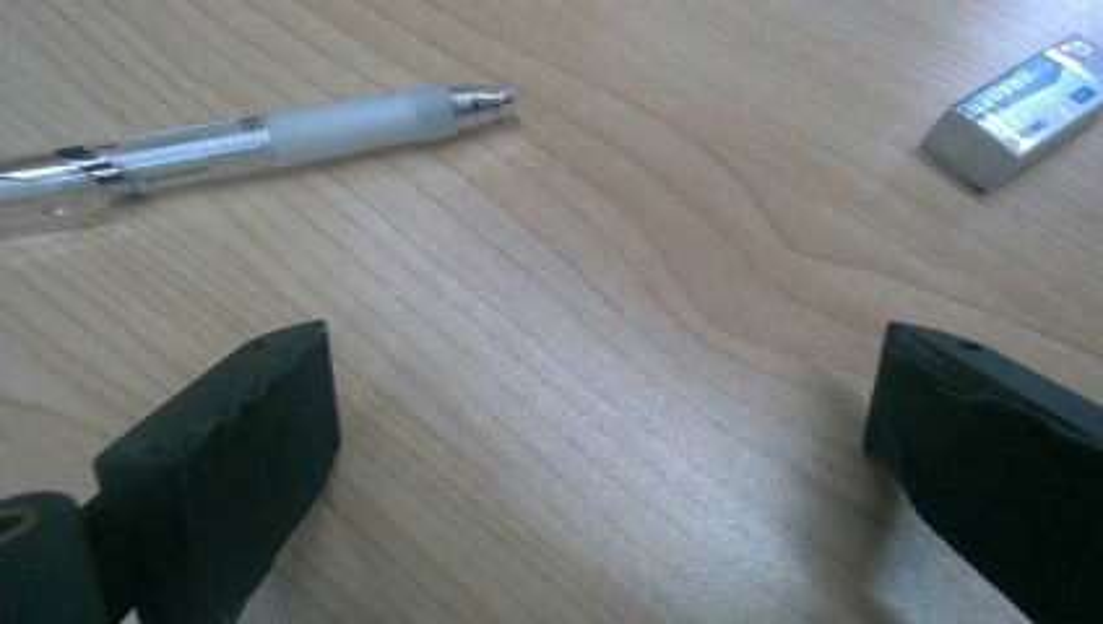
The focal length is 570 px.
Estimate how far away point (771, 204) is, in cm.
12.1
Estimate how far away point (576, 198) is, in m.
0.122
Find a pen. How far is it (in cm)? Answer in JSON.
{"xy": [58, 185], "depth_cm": 11.4}
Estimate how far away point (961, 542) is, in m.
0.071
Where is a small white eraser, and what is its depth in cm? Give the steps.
Position in the image: (1013, 120)
Edges: (1000, 79), (1047, 148)
Size in the image = √((1047 - 1000)² + (148 - 79)²) = 83 px
Real size ≈ 1.8 cm
Depth = focal length · real size / size in the image = 570 · 1.8 / 83 = 12.4 cm
